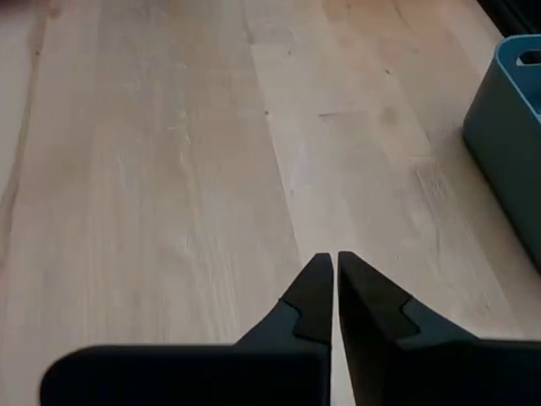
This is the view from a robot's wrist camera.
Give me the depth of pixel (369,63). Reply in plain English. From where the picture was taken, pixel (369,63) is about 37 centimeters away.
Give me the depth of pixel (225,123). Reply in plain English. From where the picture was taken, pixel (225,123) is about 31 centimeters away.
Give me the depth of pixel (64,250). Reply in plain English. From where the picture was taken, pixel (64,250) is about 25 centimeters away.
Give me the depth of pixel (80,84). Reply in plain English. From where the picture was taken, pixel (80,84) is about 32 centimeters away.
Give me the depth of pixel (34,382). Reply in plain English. From where the picture was taken, pixel (34,382) is about 21 centimeters away.
